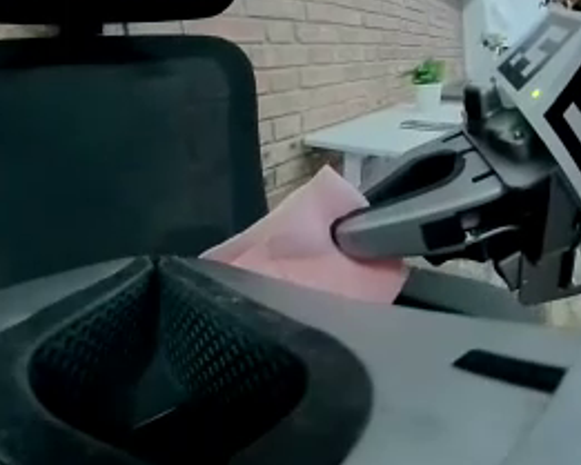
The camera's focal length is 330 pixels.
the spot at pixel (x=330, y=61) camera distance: 119.7 cm.
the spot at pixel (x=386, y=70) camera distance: 172.3 cm.
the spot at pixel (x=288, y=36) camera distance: 94.9 cm.
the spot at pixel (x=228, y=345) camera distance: 9.2 cm.
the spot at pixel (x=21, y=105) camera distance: 29.4 cm.
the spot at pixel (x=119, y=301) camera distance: 9.2 cm.
